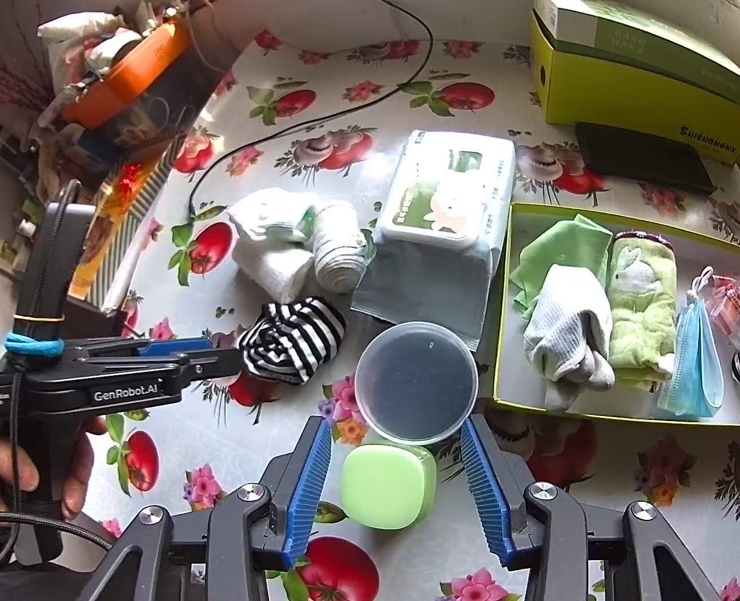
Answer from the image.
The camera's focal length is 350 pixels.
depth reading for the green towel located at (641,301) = 0.187 m.
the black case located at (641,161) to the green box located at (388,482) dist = 0.373 m.
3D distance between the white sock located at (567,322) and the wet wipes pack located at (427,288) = 0.093 m.
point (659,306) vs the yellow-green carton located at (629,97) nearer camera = Point (659,306).
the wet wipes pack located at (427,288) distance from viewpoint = 0.227 m.
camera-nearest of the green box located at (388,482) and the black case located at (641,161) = The green box.
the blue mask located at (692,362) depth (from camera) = 0.161 m.
